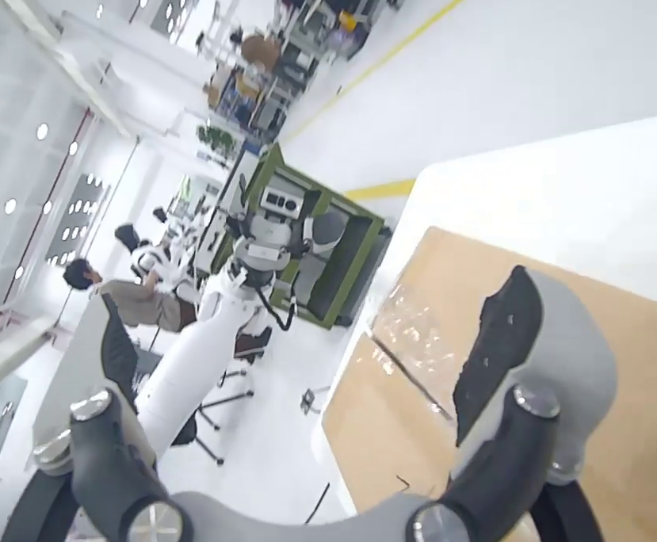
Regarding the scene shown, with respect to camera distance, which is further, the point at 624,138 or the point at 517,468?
the point at 624,138

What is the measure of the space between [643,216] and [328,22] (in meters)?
4.689

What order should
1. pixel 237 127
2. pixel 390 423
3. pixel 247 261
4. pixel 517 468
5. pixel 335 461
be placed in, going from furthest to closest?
pixel 237 127 > pixel 247 261 > pixel 335 461 > pixel 390 423 > pixel 517 468

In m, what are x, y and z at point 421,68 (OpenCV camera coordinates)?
(0.650, -1.444, 2.661)

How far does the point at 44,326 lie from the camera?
568.4 centimetres

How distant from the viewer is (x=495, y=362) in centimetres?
8.6

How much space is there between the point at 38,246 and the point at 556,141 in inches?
287.20

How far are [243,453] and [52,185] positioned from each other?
5895 mm

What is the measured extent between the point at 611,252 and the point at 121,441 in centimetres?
43.1

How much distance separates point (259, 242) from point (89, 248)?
6667mm

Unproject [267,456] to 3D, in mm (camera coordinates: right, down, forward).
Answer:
(-365, 1079, 2168)

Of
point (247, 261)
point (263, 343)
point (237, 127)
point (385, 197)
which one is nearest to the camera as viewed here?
point (247, 261)

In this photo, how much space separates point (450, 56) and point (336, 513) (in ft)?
8.526

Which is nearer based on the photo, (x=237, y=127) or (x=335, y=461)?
(x=335, y=461)

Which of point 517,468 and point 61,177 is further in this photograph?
point 61,177

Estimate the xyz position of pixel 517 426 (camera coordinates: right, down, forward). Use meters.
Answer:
(0.034, 0.028, 0.068)

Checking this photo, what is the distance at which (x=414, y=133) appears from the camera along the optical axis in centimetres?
232.6

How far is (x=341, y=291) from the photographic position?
189.9 cm

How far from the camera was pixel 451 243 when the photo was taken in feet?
1.079

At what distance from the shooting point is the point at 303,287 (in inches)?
81.83

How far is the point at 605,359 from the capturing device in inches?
2.98

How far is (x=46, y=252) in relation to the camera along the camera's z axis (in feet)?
19.161

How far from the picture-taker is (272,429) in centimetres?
225.3
